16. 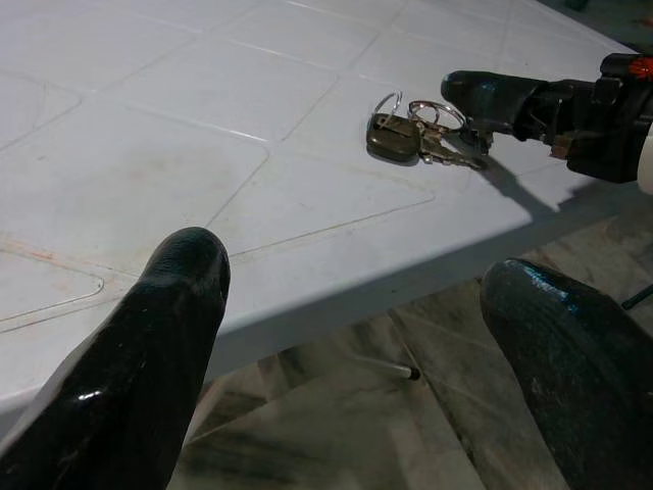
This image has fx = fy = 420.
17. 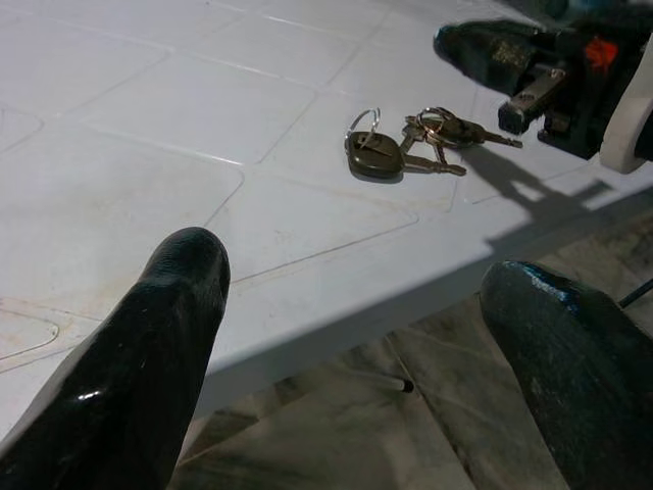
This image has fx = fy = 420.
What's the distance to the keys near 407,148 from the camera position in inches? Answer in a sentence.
From the viewpoint of this photo, the keys near 407,148 is 10.3 inches away.

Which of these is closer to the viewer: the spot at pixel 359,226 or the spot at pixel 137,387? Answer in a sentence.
Depth-wise, of the spot at pixel 359,226 and the spot at pixel 137,387, the nearer is the spot at pixel 137,387.

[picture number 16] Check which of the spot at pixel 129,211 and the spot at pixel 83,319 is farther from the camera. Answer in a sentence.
Between the spot at pixel 83,319 and the spot at pixel 129,211, the one that lies farther from the camera is the spot at pixel 129,211.

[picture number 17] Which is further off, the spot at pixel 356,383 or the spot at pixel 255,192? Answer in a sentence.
Depth comparison of the spot at pixel 356,383 and the spot at pixel 255,192: the farther is the spot at pixel 356,383.

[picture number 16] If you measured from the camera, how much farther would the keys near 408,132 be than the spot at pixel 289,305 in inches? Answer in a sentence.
Behind the spot at pixel 289,305, at a greater camera distance, sits the keys near 408,132, by 3.3 inches.

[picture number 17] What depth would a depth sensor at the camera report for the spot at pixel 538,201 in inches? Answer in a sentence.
In camera coordinates, the spot at pixel 538,201 has a depth of 9.8 inches.

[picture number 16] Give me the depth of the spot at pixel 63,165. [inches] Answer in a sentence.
Seen from the camera, the spot at pixel 63,165 lies at a depth of 7.9 inches.

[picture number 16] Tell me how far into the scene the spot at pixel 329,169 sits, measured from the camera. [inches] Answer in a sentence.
Looking through the camera, the spot at pixel 329,169 is about 9.2 inches away.

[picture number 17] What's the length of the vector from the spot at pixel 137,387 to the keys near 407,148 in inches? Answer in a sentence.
From the spot at pixel 137,387 to the keys near 407,148 it is 9.1 inches.

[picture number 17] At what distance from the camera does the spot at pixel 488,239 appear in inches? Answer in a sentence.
Relative to the camera, the spot at pixel 488,239 sits at a depth of 8.6 inches.

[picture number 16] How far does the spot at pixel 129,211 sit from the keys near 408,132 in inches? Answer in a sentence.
In the real scene, the keys near 408,132 and the spot at pixel 129,211 are separated by 6.4 inches, point to point.

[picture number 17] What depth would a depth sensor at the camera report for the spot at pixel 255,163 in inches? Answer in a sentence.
The distance from the camera to the spot at pixel 255,163 is 9.1 inches.

